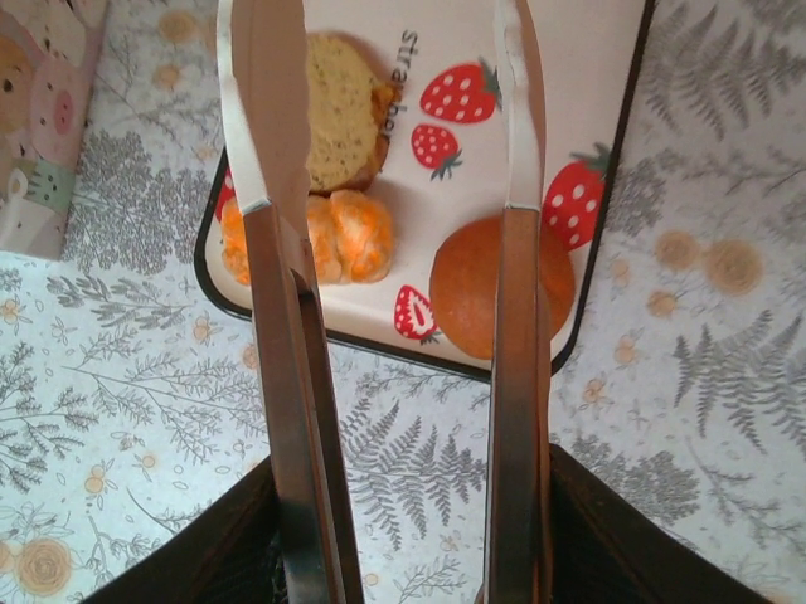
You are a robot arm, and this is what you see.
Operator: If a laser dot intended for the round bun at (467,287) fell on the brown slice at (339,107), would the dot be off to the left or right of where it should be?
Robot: left
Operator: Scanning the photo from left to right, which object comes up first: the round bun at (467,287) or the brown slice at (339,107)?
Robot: the brown slice
